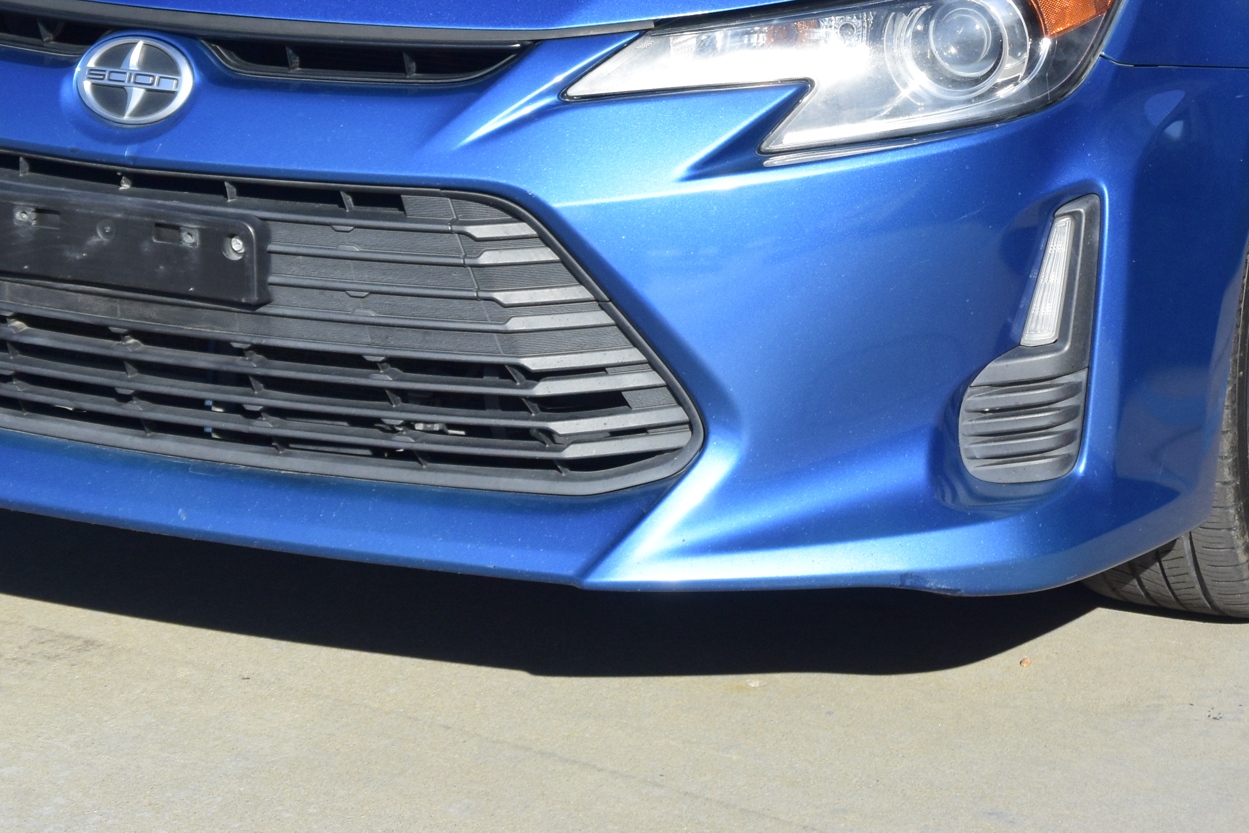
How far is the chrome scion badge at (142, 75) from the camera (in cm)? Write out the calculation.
Endpoints: (74, 80), (194, 80)
True size ~ 10.9 cm
Size in pixels = 194 - 74 = 120 px
Focal length ~ 3920 px
Depth = focal length * true size / size in pixels = 3920 * 10.9 / 120 = 356.1 cm
